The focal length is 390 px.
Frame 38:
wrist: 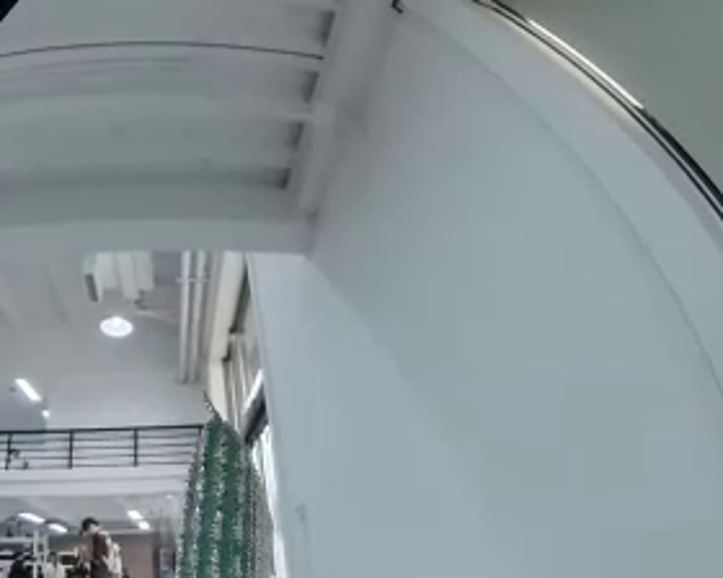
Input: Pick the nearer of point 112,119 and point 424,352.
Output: point 424,352
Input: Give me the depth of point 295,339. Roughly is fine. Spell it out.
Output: two hundred twenty-nine centimetres
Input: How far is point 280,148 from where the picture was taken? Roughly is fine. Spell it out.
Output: one hundred eighty-eight centimetres
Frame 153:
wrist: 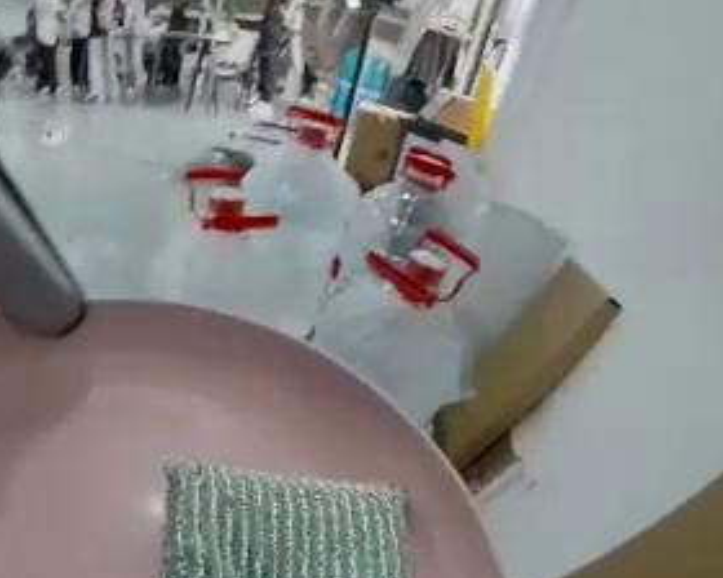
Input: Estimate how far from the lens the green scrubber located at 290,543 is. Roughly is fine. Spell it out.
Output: ten centimetres
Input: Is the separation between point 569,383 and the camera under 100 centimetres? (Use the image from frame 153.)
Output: yes
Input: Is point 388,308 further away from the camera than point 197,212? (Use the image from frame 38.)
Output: no
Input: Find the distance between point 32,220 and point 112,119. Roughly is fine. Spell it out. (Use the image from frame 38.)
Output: fifty-seven centimetres
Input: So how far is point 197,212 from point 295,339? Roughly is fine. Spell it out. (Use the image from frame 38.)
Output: ninety-three centimetres
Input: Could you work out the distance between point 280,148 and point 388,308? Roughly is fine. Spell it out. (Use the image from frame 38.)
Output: ninety-nine centimetres
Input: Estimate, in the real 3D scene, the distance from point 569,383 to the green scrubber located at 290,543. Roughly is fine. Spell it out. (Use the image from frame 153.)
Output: seventy-six centimetres
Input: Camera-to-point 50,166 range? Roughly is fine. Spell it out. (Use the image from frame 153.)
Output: one hundred ninety-one centimetres
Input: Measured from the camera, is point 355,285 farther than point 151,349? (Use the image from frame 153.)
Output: yes
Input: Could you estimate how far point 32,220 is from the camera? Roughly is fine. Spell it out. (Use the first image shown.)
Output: one hundred thirty-nine centimetres
